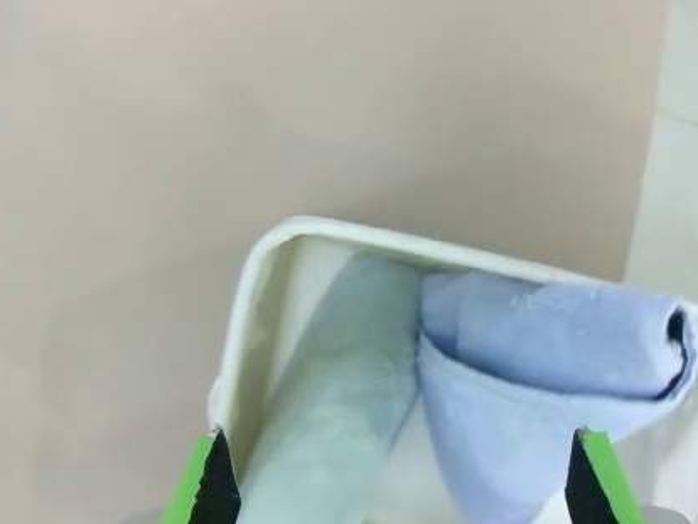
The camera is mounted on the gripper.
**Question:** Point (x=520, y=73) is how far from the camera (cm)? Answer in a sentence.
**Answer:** From the viewpoint of this photo, point (x=520, y=73) is 39.9 cm away.

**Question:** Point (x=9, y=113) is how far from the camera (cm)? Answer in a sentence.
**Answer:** From the viewpoint of this photo, point (x=9, y=113) is 39.4 cm away.

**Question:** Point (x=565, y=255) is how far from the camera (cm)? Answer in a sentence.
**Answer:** From the viewpoint of this photo, point (x=565, y=255) is 40.7 cm away.

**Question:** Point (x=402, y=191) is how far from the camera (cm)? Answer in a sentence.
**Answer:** From the viewpoint of this photo, point (x=402, y=191) is 40.3 cm away.

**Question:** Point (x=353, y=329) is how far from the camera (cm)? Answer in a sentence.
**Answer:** From the viewpoint of this photo, point (x=353, y=329) is 34.8 cm away.

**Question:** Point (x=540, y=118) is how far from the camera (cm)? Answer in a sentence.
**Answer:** From the viewpoint of this photo, point (x=540, y=118) is 40.1 cm away.

